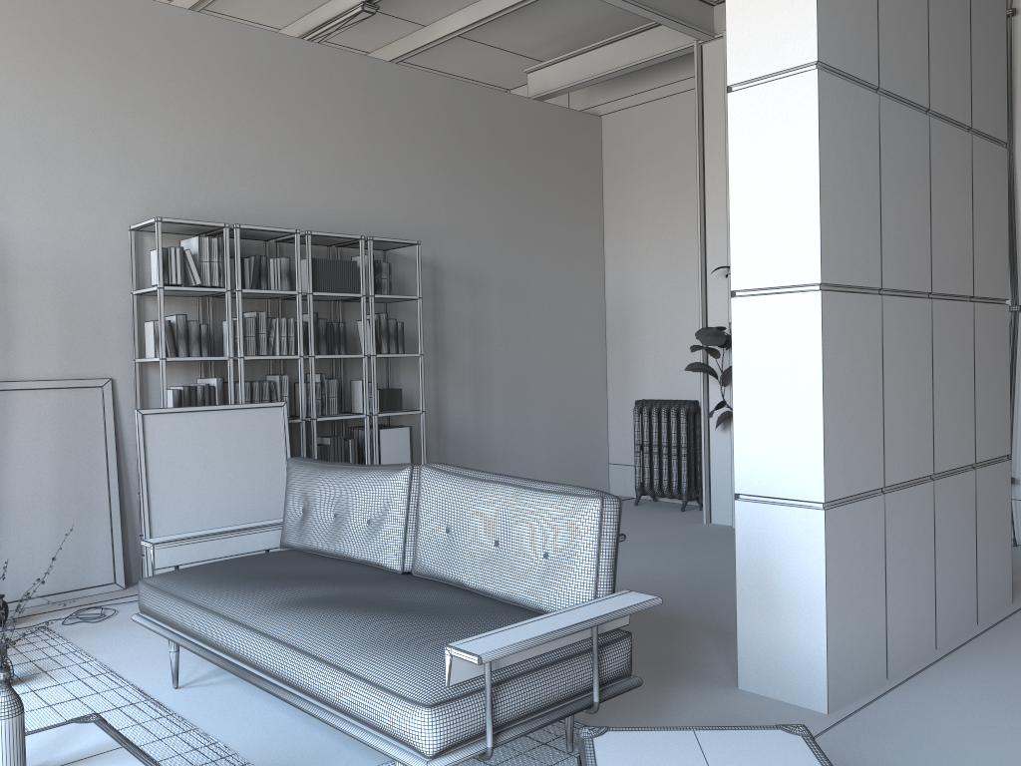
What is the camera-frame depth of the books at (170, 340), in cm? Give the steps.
Edge pixels: (168, 320), (173, 357)
Actual size parallel to the image plane: about 23.5 cm
Apparent size = sqrt((173 - 168)^2 + (357 - 320)^2) = 37 px
Focal length: about 880 px
Depth = focal length * actual size / apparent size = 880 * 23.5 / 37 = 558.9 cm
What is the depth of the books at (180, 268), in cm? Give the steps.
Edge pixels: (179, 247), (179, 285)
Actual size parallel to the image plane: about 23.5 cm
Apparent size = 285 - 247 = 38 px
Depth = focal length * actual size / apparent size = 880 * 23.5 / 38 = 544.2 cm
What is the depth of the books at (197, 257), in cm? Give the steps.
Edge pixels: (194, 236), (196, 284)
Actual size parallel to the image plane: about 30.6 cm
Apparent size = sqrt((196 - 194)^2 + (284 - 236)^2) = 48 px
Depth = focal length * actual size / apparent size = 880 * 30.6 / 48 = 561.0 cm
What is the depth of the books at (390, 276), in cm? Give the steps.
Edge pixels: (390, 263), (389, 294)
Actual size parallel to the image plane: about 23.3 cm
Apparent size = sqrt((390 - 389)^2 + (294 - 263)^2) = 31 px
Depth = focal length * actual size / apparent size = 880 * 23.3 / 31 = 661.4 cm
